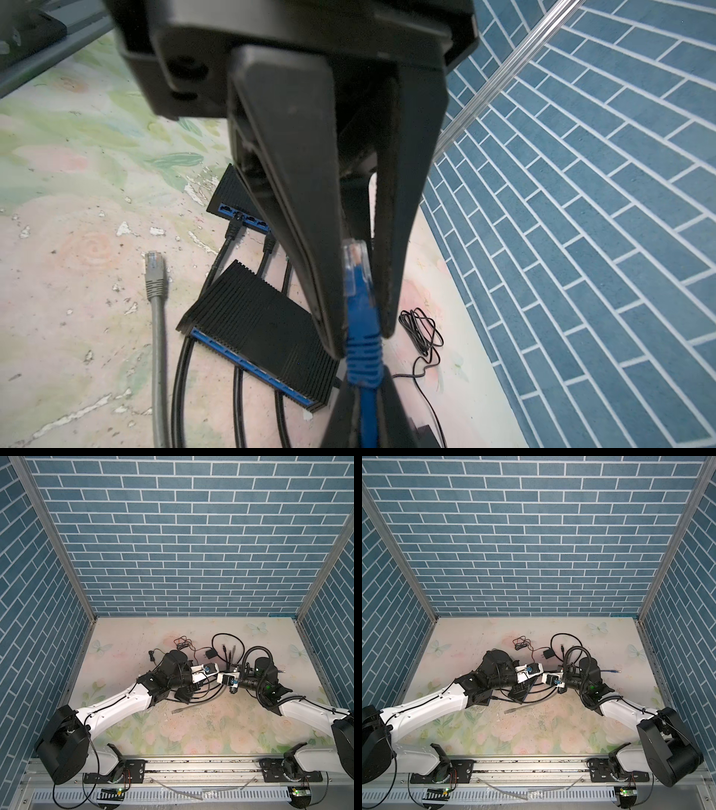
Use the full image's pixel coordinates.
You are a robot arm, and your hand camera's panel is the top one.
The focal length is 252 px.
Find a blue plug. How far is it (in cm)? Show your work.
Location: (358, 294)
Edge pixels: (346, 343), (382, 342)
Apparent size = √((382 − 346)² + (343 − 342)²) = 36 px
True size ≈ 1.1 cm
Distance from the camera = focal length × true size ÷ apparent size = 252 × 1.1 ÷ 36 = 7.7 cm
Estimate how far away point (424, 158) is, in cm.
7.5
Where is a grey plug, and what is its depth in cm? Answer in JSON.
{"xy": [154, 272], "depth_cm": 22.3}
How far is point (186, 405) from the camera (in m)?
0.193
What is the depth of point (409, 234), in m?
0.080
